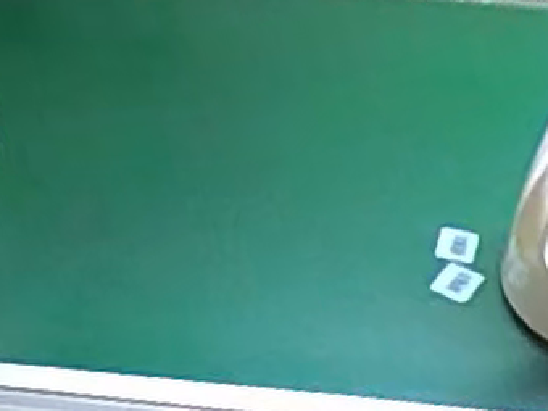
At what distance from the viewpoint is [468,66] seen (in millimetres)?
1116

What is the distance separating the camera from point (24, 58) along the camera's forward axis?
1.082 meters

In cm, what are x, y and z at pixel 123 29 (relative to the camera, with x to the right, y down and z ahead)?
(-13.7, -15.9, 109.3)

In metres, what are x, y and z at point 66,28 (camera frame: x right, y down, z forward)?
(-0.188, -0.160, 1.091)

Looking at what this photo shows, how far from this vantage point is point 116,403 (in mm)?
771

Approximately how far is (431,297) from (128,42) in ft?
1.327

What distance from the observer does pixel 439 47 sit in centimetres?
111.5

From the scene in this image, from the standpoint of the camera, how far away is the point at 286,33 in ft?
3.643

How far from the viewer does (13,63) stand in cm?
107.5

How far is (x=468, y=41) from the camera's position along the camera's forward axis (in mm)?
1115

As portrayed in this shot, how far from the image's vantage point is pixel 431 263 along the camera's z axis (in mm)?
878

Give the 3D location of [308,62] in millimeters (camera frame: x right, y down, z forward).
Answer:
(33, -133, 1117)

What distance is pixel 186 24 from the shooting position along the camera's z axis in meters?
1.102
